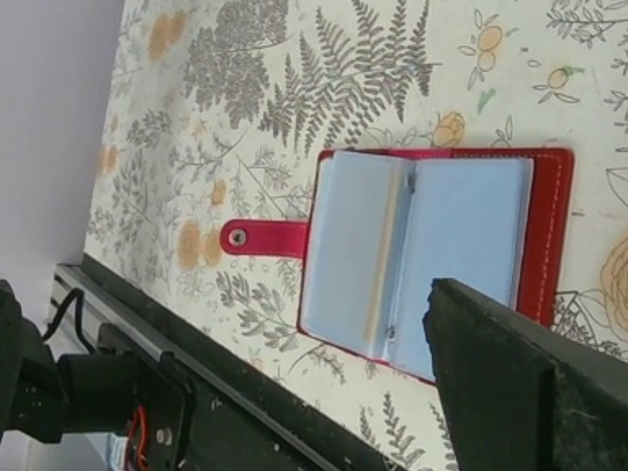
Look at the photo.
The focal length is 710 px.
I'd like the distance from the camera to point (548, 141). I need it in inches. 11 in.
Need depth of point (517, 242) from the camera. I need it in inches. 11 in.
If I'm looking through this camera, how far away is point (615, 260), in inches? 10 in.
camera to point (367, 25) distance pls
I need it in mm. 386 mm.
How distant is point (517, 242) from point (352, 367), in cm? 12 cm.
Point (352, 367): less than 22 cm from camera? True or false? False.
